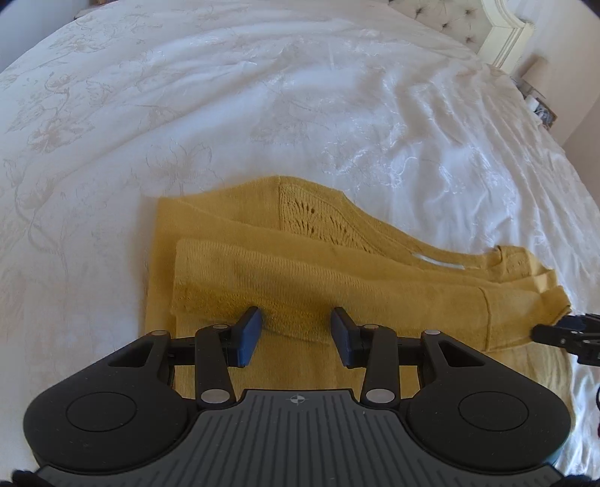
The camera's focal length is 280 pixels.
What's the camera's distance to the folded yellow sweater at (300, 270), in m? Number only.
0.159
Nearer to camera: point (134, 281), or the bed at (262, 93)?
point (134, 281)
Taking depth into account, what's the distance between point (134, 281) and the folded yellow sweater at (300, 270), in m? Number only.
0.104
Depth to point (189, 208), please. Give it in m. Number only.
0.176
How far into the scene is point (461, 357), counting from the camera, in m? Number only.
0.077
